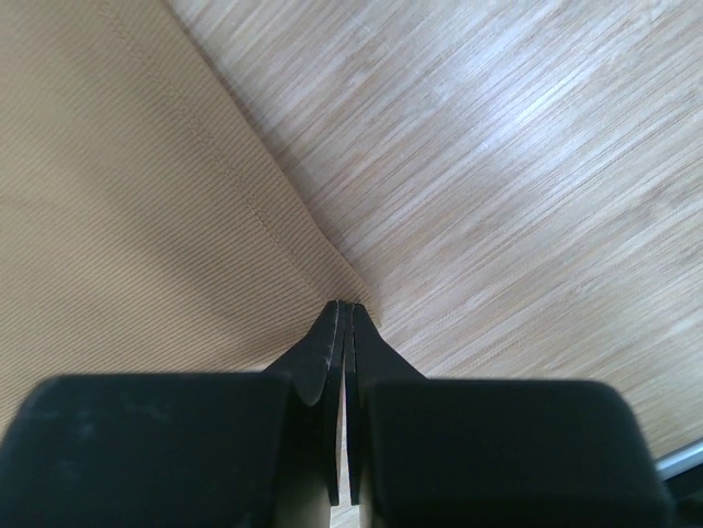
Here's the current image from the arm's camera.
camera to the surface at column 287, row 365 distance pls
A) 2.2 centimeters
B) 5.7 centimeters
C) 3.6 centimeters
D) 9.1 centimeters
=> D
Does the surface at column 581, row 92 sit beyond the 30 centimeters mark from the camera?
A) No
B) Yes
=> A
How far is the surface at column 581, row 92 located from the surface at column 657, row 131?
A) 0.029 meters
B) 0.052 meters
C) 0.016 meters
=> A
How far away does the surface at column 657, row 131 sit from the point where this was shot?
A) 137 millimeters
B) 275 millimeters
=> A
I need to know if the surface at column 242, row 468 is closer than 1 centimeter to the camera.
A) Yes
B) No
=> B
